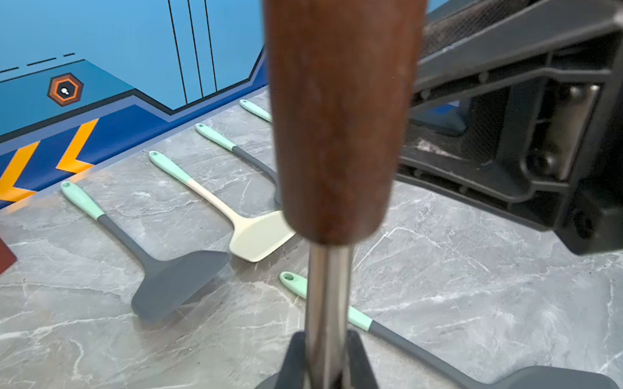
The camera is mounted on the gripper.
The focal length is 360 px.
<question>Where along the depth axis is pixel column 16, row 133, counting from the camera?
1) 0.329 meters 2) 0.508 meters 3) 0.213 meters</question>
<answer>2</answer>
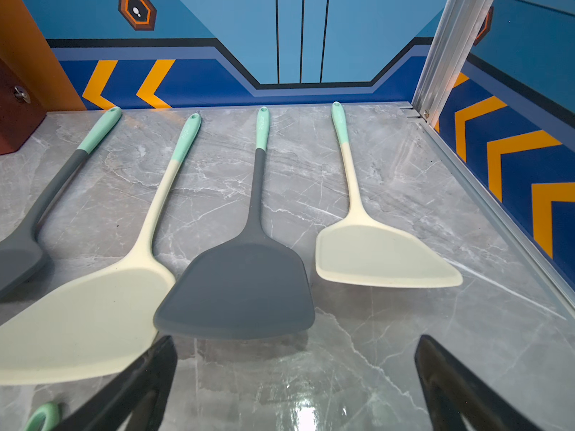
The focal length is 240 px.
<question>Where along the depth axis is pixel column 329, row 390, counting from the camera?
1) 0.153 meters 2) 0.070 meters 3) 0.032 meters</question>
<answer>1</answer>
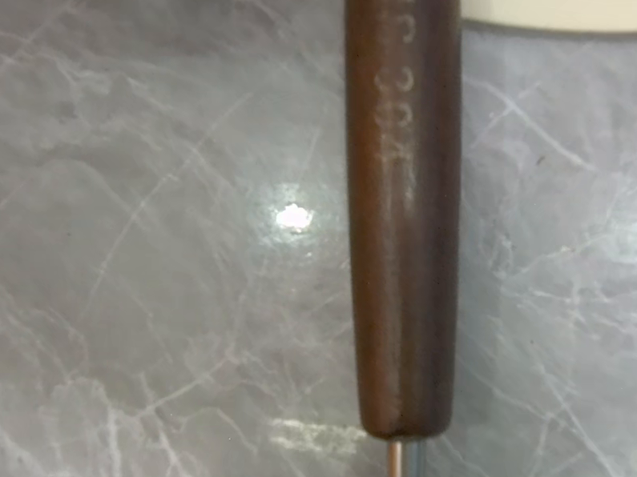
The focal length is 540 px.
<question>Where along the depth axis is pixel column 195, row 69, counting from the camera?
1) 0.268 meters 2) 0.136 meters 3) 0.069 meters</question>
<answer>2</answer>
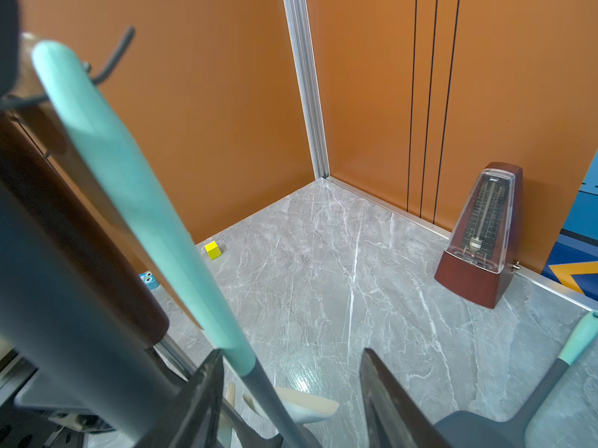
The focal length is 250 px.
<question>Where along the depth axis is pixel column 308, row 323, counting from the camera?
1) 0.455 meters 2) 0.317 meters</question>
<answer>1</answer>
